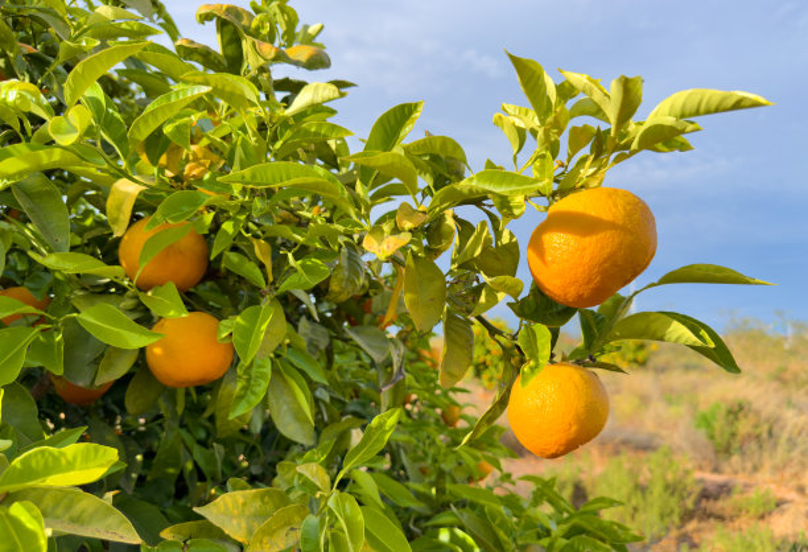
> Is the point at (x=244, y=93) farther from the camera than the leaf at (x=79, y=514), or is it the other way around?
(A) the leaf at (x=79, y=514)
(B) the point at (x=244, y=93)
B
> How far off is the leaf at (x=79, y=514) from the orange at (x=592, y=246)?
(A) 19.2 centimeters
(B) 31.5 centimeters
B
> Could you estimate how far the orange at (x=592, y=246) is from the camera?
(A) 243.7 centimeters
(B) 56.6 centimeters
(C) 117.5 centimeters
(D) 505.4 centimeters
B
